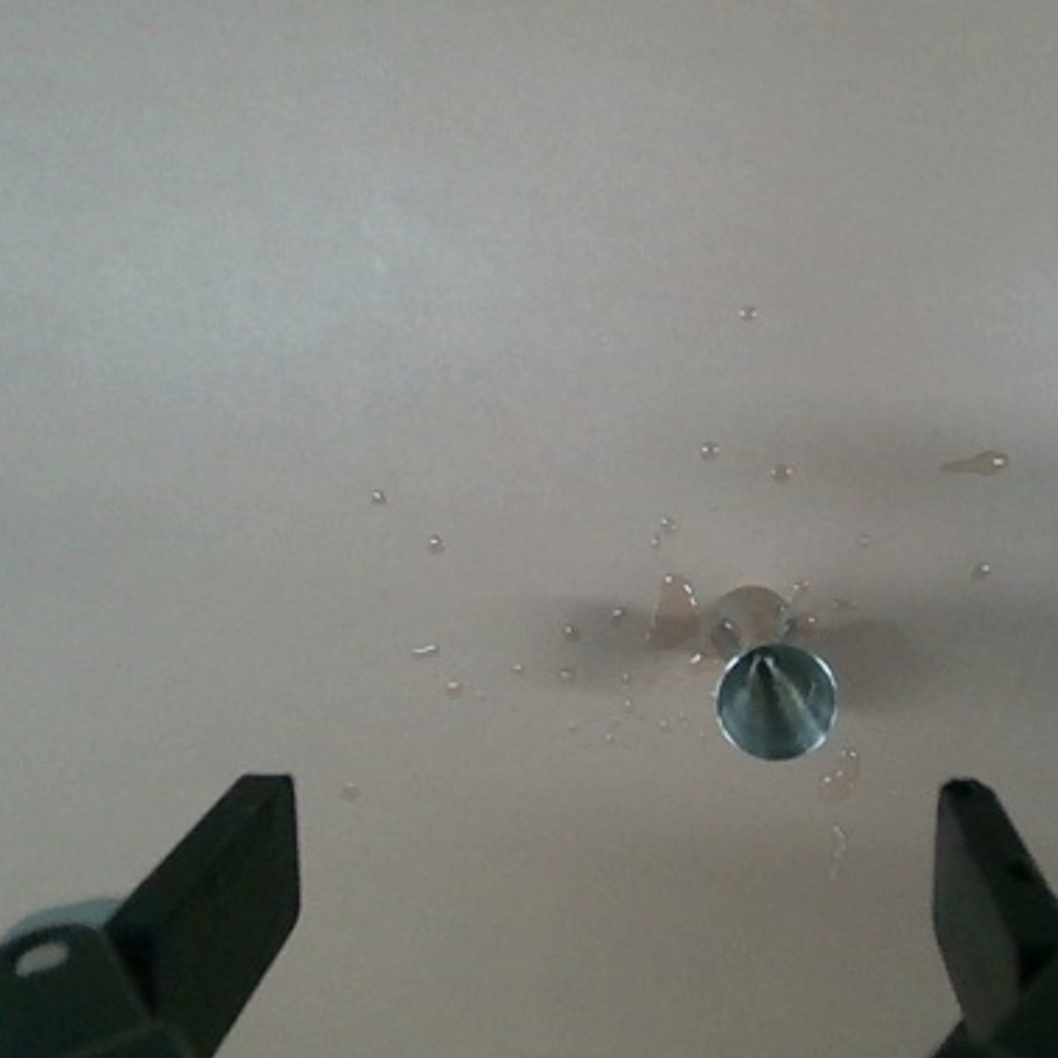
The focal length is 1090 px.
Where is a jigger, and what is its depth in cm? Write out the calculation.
Location: (779, 703)
Endpoints: (715, 701), (835, 701)
Apparent size = 835 - 715 = 120 px
Physical size: about 4.8 cm
Distance = focal length * physical size / apparent size = 1090 * 4.8 / 120 = 43.6 cm
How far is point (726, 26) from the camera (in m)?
0.520
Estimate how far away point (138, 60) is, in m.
0.514
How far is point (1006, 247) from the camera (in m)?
0.530
